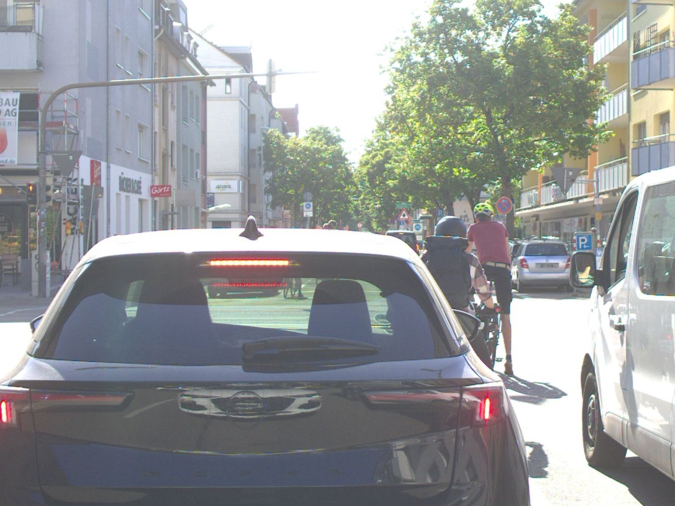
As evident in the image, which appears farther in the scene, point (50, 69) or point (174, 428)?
point (50, 69)

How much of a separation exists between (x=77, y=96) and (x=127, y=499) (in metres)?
43.3

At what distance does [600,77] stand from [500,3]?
4550 mm

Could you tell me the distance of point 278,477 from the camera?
449 centimetres

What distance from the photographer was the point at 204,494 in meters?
4.47

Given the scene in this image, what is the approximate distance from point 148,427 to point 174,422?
0.08 metres

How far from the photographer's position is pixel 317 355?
4.66 metres

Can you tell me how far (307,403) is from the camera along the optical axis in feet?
14.9

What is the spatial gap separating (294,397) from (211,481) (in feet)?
1.11

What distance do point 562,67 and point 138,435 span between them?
49.1 metres

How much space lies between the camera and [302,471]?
4.50 metres

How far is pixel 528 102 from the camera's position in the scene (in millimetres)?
52129

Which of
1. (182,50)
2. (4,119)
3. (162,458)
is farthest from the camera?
(182,50)

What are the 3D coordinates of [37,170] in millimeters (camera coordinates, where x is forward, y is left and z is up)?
(46810, 8854, 2420)

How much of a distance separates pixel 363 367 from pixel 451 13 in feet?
171

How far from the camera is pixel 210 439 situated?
4528 mm

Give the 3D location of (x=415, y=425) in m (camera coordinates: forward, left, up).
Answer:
(4.55, -0.22, -0.49)

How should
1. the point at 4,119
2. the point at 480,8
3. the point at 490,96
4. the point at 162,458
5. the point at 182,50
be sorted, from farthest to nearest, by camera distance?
the point at 182,50
the point at 480,8
the point at 490,96
the point at 4,119
the point at 162,458

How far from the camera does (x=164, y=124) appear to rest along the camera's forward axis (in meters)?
62.8

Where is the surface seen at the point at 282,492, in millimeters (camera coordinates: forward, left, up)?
(4565, 157, -688)

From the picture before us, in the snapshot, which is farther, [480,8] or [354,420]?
[480,8]

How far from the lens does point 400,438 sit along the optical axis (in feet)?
15.2

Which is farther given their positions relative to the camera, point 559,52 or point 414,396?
point 559,52
